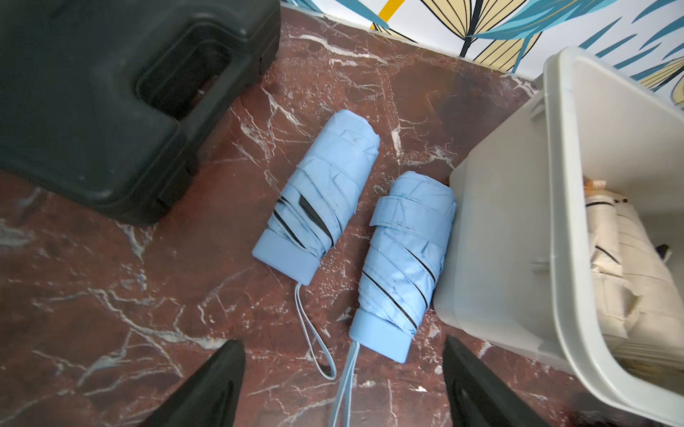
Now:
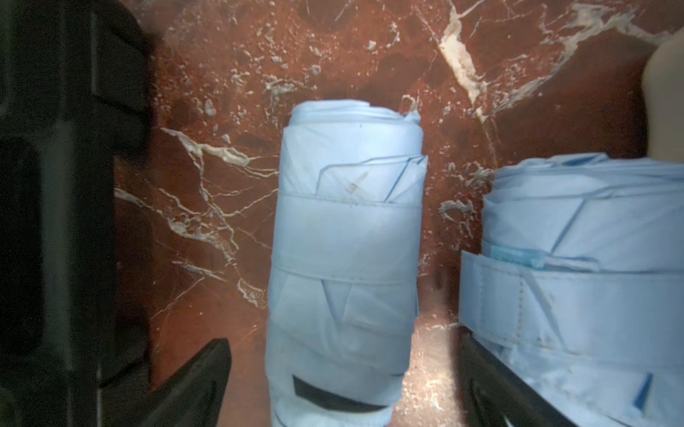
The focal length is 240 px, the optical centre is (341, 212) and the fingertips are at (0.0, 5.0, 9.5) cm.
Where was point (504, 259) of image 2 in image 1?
[394, 195]
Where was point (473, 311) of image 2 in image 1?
[377, 216]
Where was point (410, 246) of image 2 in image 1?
[364, 175]
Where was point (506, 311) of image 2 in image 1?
[389, 212]
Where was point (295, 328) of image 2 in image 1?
[313, 176]
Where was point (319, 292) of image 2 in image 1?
[327, 167]
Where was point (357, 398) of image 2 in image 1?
[322, 219]
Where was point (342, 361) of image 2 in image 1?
[326, 199]
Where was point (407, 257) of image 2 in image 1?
[362, 178]
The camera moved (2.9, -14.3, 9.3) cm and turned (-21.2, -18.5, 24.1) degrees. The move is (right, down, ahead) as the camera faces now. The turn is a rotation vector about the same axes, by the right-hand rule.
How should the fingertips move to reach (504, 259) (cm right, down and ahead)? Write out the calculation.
Match in image 1: (394, 195)
Lens distortion: small
With the camera's turn undone = (394, 195) rotated by (21.2, 18.5, -24.1) degrees = (459, 45)
Disparity in y = 45 − 259 = -214 px
Pixels from centre = 45 − 212 = -167 px
Depth = (focal length × move down − pixels from centre × move ahead) ÷ disparity = (240 × (-14.3) − (-167) × 9.3) ÷ (-214) = (-3432 − (-1553.1)) ÷ (-214) = -1878.9 ÷ (-214) = 8.8 cm
Right of the camera = (x − centre x) × depth ÷ focal length = (504 − 341) × 8.8 ÷ 240 = 6.0 cm
Down from the camera = (y − centre y) × depth ÷ focal length = (259 − 212) × 8.8 ÷ 240 = 1.7 cm
From the fingertips = (right, down, depth) − fingertips = (6.0, 1.7, 8.8) − (0.0, 5.0, 9.5) = (6.0, -3.3, -0.7) cm
Between the fingers? no
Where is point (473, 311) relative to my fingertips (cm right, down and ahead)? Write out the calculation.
Match in image 1: (377, 216)
Lens distortion: small
With the camera's turn undone = (377, 216) rotated by (21.2, 18.5, -24.1) degrees = (446, 83)
Disparity in y = 83 − 311 = -228 px
Pixels from centre = 83 − 212 = -129 px
Depth = (focal length × move down − pixels from centre × move ahead) ÷ disparity = (240 × (-14.3) − (-129) × 9.3) ÷ (-228) = (-3432 − (-1199.7)) ÷ (-228) = -2232.3 ÷ (-228) = 9.8 cm
Right of the camera ≈ 5.4 cm
Down from the camera ≈ 3.8 cm
From the fingertips = (right, down, depth) − fingertips = (5.4, 3.8, 9.8) − (0.0, 5.0, 9.5) = (5.4, -1.2, 0.3) cm
Between the fingers? no
